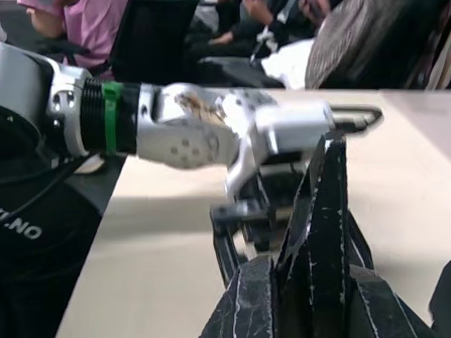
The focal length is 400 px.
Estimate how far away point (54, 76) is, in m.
0.289
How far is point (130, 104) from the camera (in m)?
0.297
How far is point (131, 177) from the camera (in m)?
0.407
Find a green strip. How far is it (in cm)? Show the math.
Pixel: (112, 89)
Opposite edges: (111, 82), (111, 153)
Size in the image = 153 - 82 = 71 px
True size ~ 5.4 cm
Depth = focal length * true size / size in the image = 400 * 5.4 / 71 = 30.4 cm
